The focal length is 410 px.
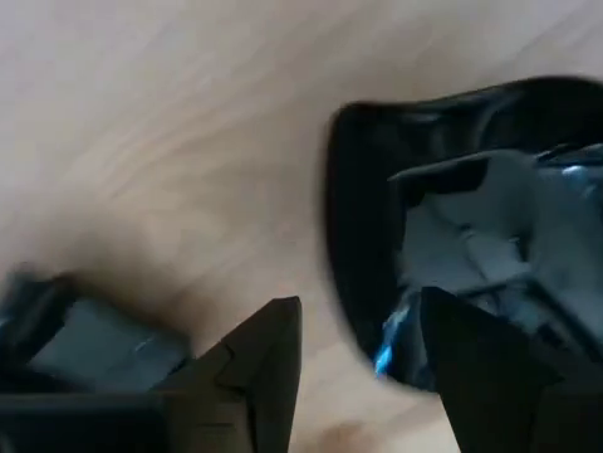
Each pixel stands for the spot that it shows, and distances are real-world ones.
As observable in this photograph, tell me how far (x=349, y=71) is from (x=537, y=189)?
0.059 m

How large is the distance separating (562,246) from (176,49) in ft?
0.370

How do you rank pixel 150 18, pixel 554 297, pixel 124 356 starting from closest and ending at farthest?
pixel 150 18
pixel 554 297
pixel 124 356

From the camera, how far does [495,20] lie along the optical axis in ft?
0.308

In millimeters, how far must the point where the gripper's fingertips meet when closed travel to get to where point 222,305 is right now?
46

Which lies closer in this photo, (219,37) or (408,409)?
(219,37)

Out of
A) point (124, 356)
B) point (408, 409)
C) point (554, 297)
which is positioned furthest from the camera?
point (408, 409)

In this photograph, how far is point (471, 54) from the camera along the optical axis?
97 millimetres

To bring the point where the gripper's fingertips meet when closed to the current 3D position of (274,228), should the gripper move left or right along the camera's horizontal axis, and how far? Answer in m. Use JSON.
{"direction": "left", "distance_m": 0.023}

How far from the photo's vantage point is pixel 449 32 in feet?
0.312

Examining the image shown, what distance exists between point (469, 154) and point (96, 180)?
9.9 centimetres

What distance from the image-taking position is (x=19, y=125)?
0.104 meters

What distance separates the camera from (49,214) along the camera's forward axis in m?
0.115

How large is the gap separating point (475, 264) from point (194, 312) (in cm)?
8.7

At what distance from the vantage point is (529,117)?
0.331 feet

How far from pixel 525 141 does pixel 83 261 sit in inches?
5.04

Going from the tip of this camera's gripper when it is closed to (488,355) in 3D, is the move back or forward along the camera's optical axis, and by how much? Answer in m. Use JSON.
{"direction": "back", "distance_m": 0.040}

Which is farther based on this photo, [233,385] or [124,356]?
[124,356]

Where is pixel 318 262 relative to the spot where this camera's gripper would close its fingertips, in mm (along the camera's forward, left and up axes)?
(15, 10, 9)

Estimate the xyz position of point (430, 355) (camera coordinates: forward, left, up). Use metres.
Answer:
(0.097, -0.031, -0.031)

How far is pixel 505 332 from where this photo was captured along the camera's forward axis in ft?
0.244

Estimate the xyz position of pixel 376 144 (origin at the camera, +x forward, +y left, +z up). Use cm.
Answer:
(10.5, -1.9, 2.1)

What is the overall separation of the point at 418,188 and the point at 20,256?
115 mm

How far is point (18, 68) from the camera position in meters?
0.098

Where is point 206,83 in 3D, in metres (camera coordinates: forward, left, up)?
(0.100, 0.023, 0.035)

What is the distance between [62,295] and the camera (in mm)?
126
